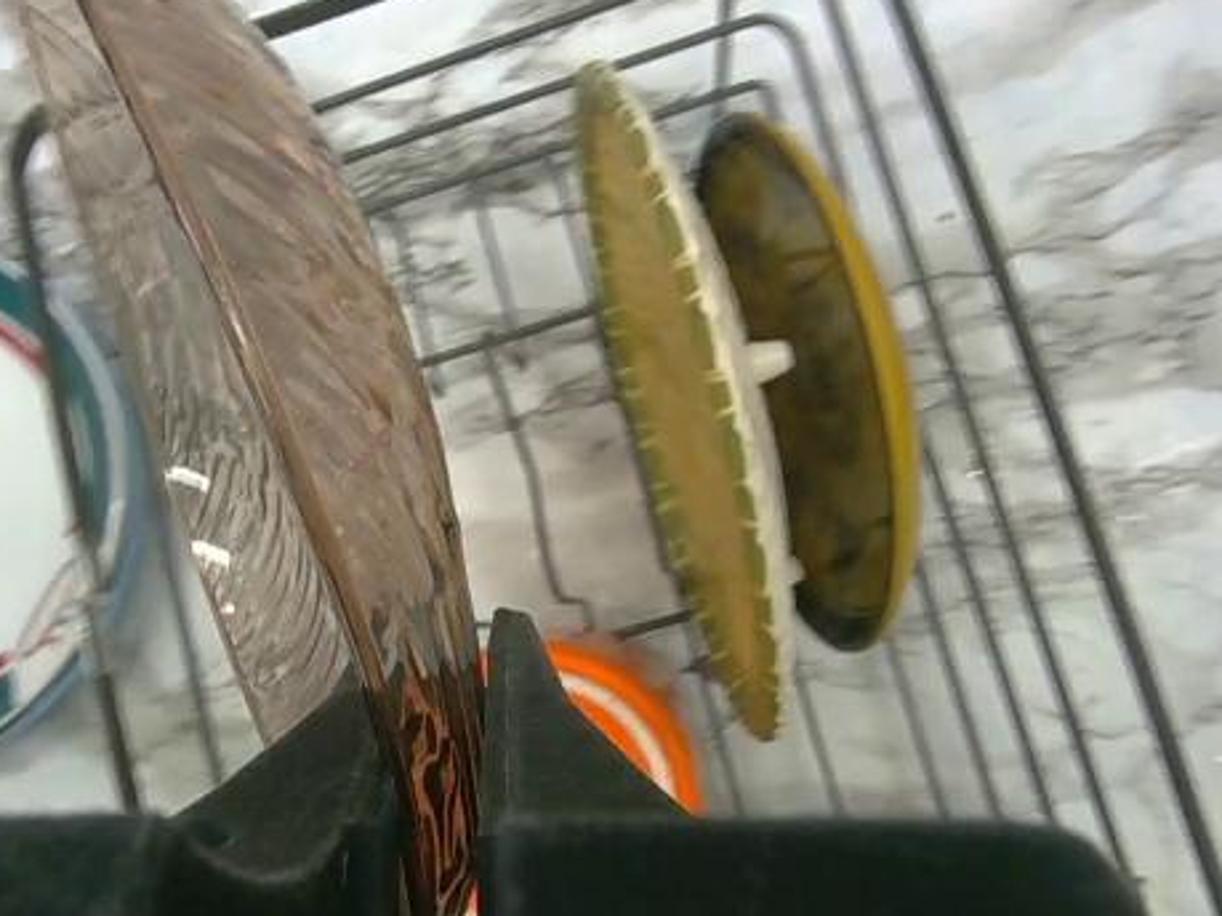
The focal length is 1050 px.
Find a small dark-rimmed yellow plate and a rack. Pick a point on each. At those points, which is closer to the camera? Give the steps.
Small dark-rimmed yellow plate: pixel (802, 270), depth ~ 24.7 cm
Rack: pixel (973, 720), depth ~ 34.5 cm
Compare the depths: 24.7 < 34.5
Closer: small dark-rimmed yellow plate
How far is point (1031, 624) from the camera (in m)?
0.35
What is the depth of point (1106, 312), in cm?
35.2
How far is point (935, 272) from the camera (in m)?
0.36
